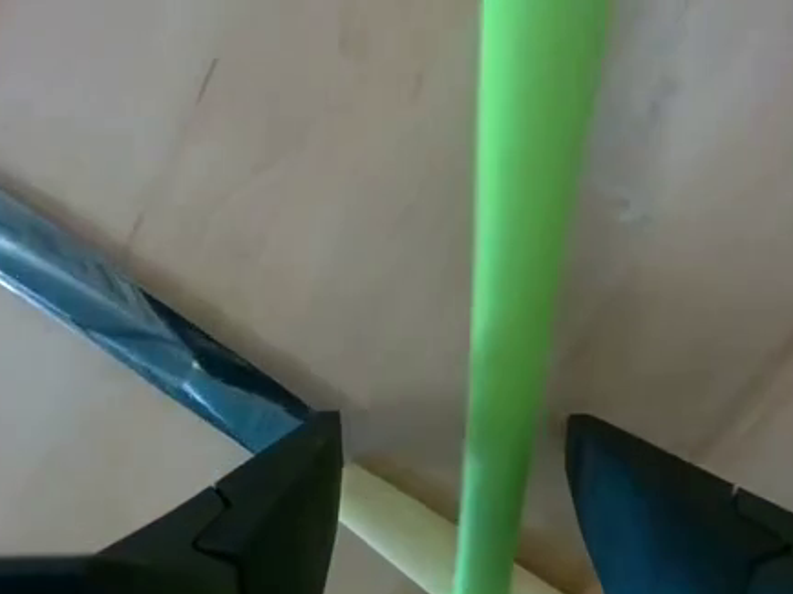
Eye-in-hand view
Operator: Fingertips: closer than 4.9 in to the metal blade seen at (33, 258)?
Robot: yes
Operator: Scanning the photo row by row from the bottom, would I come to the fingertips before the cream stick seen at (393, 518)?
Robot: no
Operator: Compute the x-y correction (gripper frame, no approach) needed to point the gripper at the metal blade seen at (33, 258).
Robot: left: 3.0 in and up: 1.3 in
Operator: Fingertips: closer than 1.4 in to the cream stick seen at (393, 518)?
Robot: yes
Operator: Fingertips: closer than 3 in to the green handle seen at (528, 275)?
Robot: yes
